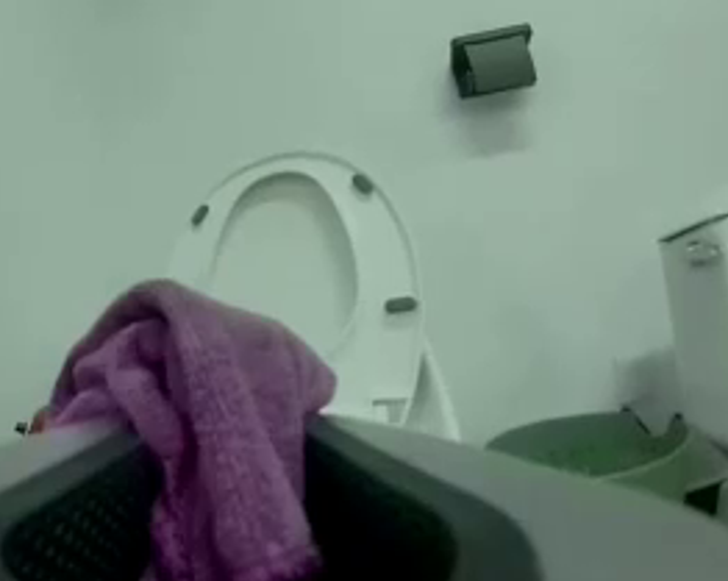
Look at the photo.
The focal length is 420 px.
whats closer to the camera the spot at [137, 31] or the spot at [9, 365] spot at [9, 365]
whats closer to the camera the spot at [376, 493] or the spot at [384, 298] spot at [376, 493]
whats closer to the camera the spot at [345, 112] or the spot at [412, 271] spot at [412, 271]
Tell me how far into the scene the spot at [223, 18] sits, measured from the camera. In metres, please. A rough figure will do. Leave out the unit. 0.98
